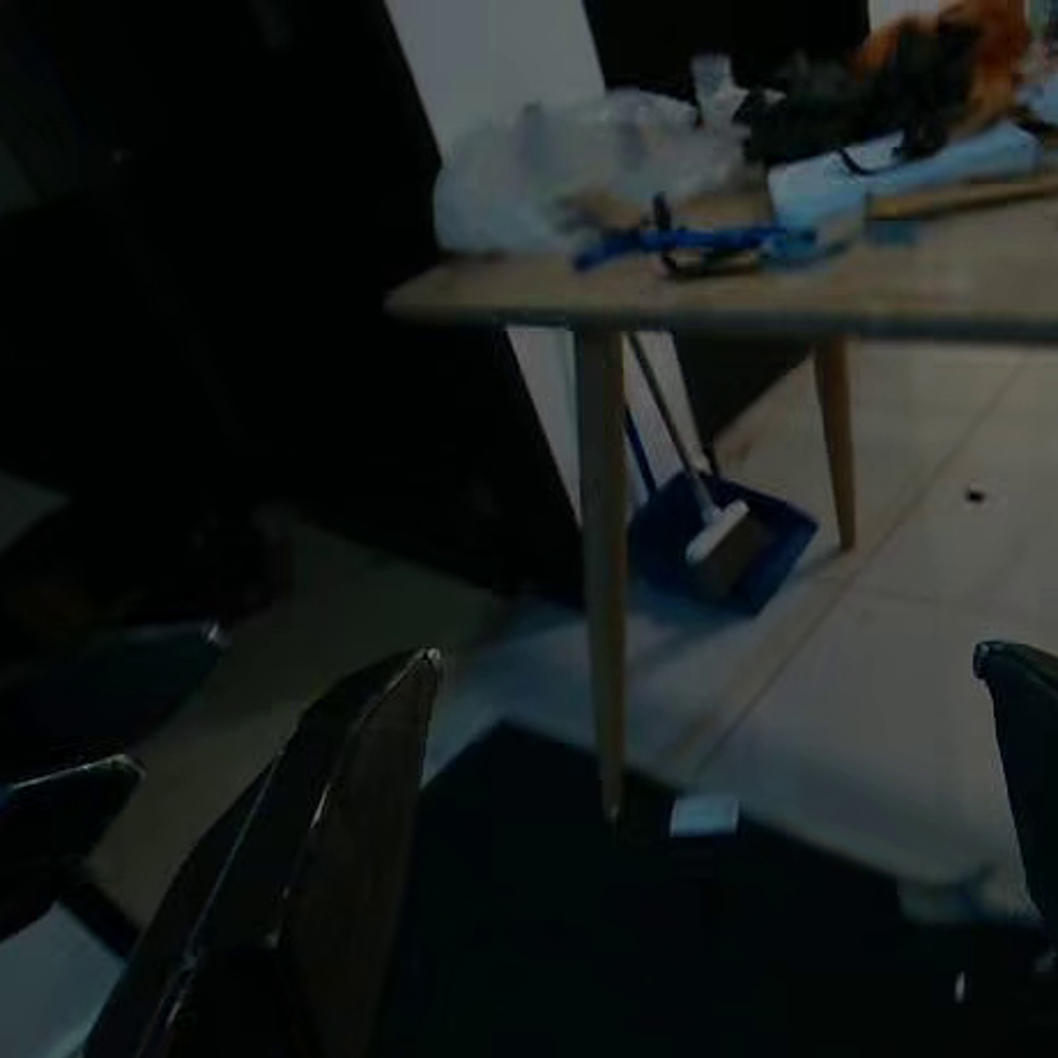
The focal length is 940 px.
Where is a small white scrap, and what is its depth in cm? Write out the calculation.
Position in the image: (707, 813)
Endpoints: (670, 815), (739, 815)
Size in pixels = 739 - 670 = 69 px
Real size: about 8.7 cm
Depth = focal length * real size / size in pixels = 940 * 8.7 / 69 = 118.5 cm
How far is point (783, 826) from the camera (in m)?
1.11
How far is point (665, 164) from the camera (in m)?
0.81
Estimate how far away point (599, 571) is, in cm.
100.6
